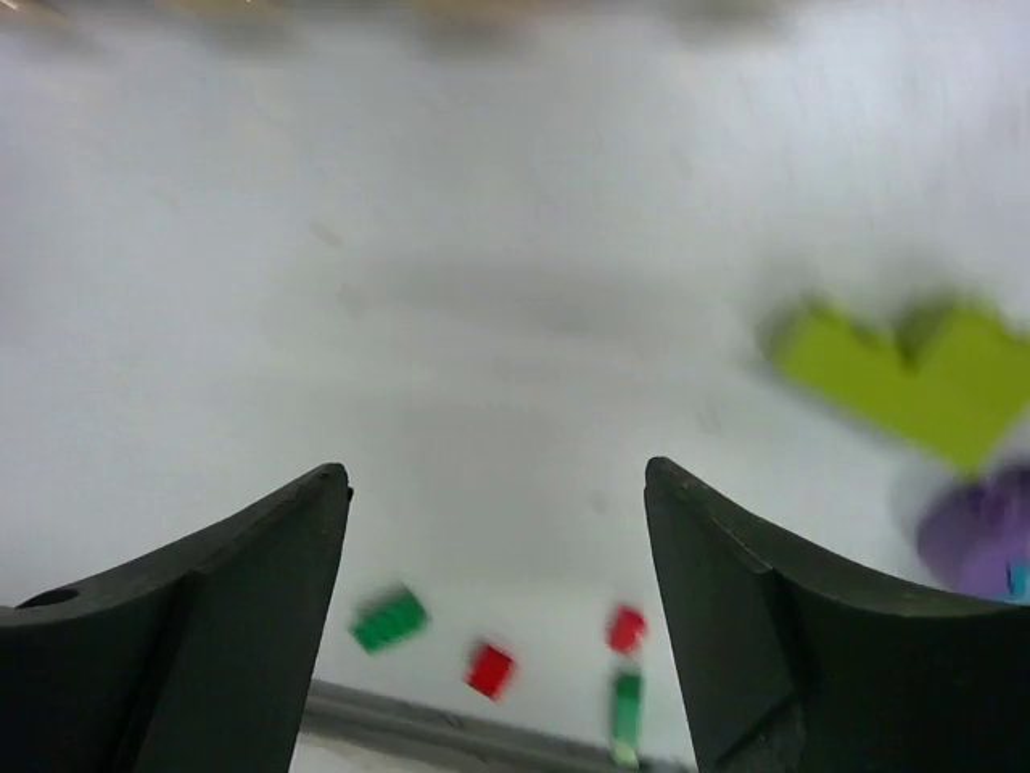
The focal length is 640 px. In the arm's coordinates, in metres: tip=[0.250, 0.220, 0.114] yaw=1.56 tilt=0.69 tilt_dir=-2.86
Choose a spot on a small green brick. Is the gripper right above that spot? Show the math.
Small green brick: at (398, 619)
Going straight down, the gripper lands at: (560, 392)
Gap right in the picture ≈ -0.068 m
Gap up in the picture ≈ -0.100 m
Picture right, in the arm's axes = (cos(yaw), sin(yaw)) = (cos(1.56), sin(1.56)) = (0.011, 1.000)
Picture up, in the arm's axes = (-sin(yaw), cos(yaw)) = (-1.000, 0.011)
Move = gap right · picture right + gap up · picture up = -0.068 · (0.011, 1.000) + (-0.100) · (-1.000, 0.011) = (0.099, -0.069) m
Goal = tip + move = (0.250, 0.220) + (0.099, -0.069) = (0.349, 0.151) m
Length of the move = √(0.099² + (-0.069)²) = 0.121 m
Lined up (within 0.02 m)? 0.121 ≥ 0.02, so no
